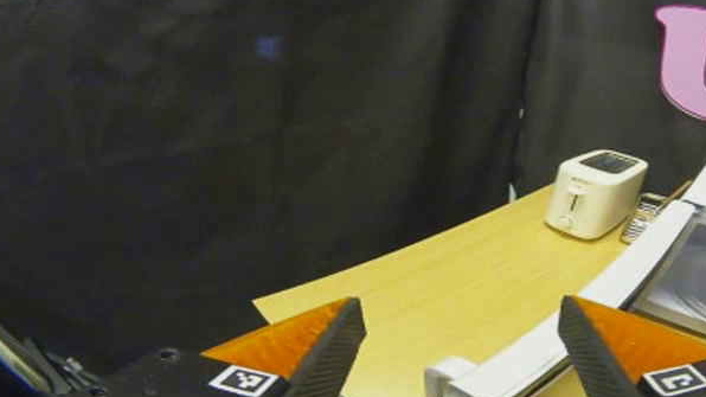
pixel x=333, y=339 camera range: 12.1 centimetres
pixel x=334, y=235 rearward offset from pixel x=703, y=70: 39.4 centimetres
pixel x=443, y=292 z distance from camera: 52.1 centimetres
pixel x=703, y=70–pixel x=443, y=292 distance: 64.0 centimetres
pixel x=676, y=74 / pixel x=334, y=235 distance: 79.2 centimetres
